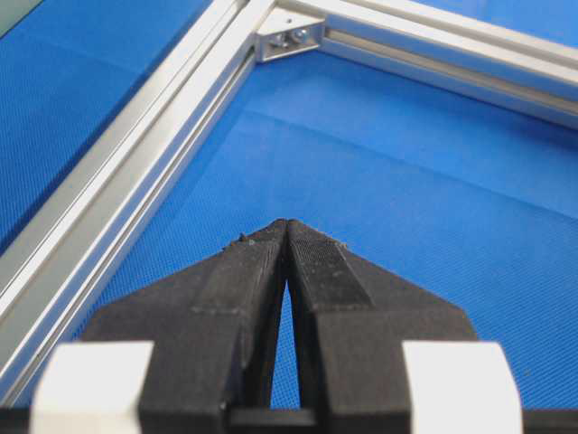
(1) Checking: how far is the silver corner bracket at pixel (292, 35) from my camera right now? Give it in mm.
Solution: ~296mm
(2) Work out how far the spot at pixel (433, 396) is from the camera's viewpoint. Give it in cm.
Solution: ~6.4cm
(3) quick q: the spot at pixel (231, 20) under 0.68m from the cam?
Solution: yes
